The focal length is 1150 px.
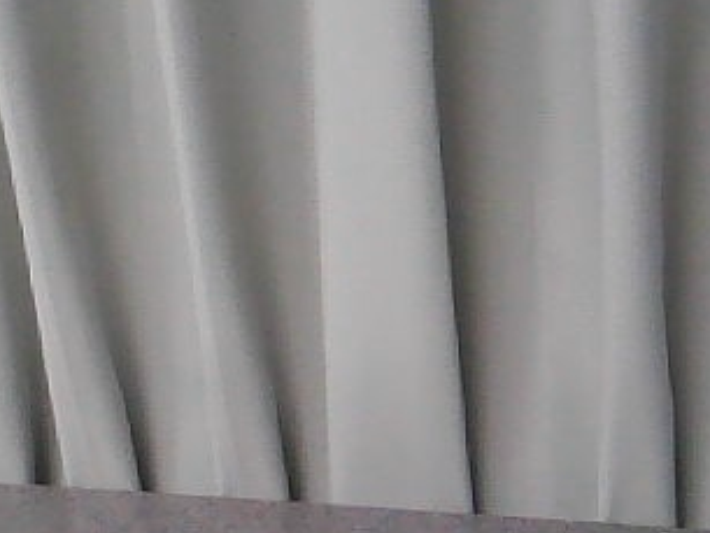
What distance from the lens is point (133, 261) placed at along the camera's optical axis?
0.81 m

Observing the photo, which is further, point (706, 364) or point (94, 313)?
point (94, 313)

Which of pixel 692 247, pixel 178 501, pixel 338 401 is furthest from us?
pixel 178 501

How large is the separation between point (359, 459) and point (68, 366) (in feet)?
0.73

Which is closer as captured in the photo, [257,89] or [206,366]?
[257,89]

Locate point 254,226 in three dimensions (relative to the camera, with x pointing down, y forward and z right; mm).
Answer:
(-26, 766, -66)

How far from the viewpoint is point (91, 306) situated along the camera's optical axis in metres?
0.81

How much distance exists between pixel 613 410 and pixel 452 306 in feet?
0.39

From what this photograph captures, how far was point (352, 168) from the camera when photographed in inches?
28.31

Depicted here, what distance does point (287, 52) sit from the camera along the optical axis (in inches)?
28.25

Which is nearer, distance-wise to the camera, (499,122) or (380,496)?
(499,122)

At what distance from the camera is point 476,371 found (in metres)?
0.75

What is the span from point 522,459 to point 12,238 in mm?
397

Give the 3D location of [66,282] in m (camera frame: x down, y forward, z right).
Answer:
(0.012, 0.803, -0.204)

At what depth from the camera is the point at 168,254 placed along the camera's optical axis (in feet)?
2.59

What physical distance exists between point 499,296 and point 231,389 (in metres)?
0.20

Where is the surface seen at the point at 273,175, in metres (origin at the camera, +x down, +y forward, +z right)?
(-0.059, 0.756, -0.053)

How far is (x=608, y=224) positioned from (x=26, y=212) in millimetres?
384

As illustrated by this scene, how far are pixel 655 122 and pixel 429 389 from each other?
8.51 inches

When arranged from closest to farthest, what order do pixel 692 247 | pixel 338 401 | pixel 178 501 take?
1. pixel 692 247
2. pixel 338 401
3. pixel 178 501

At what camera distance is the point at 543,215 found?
2.345ft

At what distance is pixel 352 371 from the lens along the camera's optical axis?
76.2 cm

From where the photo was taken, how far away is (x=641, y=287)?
0.69 metres
